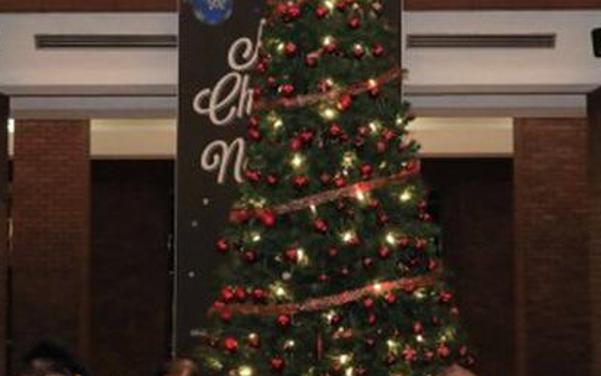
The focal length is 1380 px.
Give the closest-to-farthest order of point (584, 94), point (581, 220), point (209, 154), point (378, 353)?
point (378, 353) → point (209, 154) → point (584, 94) → point (581, 220)

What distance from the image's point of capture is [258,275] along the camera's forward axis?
6164 millimetres

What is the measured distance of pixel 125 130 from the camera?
15.5 metres

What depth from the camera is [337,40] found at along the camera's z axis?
621 centimetres

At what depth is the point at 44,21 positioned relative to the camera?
1001 cm

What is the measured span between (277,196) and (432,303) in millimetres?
836

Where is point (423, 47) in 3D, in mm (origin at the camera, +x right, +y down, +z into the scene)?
(917, -1047, 10267)

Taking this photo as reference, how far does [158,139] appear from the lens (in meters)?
15.4

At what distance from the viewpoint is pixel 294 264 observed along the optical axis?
6058 mm

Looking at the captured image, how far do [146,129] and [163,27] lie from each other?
552 centimetres

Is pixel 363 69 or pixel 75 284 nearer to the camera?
pixel 363 69

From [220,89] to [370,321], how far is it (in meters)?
3.73

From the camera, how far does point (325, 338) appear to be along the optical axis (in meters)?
6.06

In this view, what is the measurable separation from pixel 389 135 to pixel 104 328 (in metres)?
9.86

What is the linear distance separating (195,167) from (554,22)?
9.29 feet

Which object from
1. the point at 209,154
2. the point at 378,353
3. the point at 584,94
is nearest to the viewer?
the point at 378,353

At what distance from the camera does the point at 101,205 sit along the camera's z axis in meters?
15.8

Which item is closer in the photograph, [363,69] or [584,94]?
[363,69]

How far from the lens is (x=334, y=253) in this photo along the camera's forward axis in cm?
607

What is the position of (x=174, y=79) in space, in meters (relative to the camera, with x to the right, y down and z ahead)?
(-0.96, -0.83, 10.63)

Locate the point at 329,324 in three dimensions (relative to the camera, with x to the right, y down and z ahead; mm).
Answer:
(128, 591, 6043)

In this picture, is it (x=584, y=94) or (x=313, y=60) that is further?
(x=584, y=94)

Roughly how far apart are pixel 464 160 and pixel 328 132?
979 cm
